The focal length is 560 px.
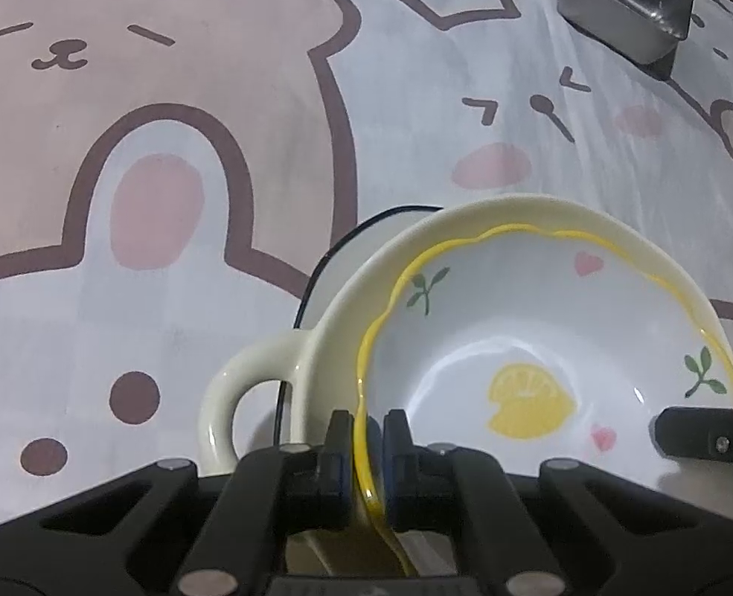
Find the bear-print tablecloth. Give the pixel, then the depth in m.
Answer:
(113,124), 0.258 m

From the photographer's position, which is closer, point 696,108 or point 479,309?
point 479,309

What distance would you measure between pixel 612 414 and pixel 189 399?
0.169 metres

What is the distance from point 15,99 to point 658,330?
34.4 centimetres

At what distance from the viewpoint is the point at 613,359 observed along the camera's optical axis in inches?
8.29

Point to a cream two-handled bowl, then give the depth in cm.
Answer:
(327,372), 16.6 cm

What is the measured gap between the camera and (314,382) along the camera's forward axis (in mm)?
162

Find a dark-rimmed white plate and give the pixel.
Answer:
(344, 243)

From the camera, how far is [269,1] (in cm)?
32.1

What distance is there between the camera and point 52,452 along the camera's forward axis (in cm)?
19.0

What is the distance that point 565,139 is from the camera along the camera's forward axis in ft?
1.041

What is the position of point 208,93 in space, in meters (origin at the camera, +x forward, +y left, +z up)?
(0.278, 0.085, 0.110)

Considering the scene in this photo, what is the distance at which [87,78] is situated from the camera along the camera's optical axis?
0.268 m

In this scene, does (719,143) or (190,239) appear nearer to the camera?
(190,239)

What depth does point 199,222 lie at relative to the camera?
0.245 m

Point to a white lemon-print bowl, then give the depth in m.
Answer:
(530,347), 0.210 m

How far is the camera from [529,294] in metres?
0.207

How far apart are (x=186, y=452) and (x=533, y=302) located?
147 mm

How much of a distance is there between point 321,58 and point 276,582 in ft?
0.986

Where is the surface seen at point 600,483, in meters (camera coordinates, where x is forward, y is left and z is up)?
(0.089, -0.042, -0.033)

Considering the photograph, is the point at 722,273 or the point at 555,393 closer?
the point at 555,393
